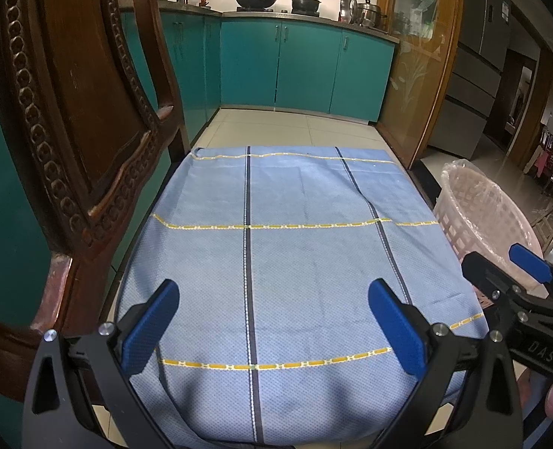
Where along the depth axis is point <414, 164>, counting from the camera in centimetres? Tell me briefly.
Seen from the camera, point <414, 164> lies at a depth of 130.7cm.

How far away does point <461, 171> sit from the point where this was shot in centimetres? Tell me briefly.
The depth of point <461, 171> is 37.3cm.

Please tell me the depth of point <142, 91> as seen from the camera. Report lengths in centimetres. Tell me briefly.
Point <142, 91> is at a depth of 24.3cm.

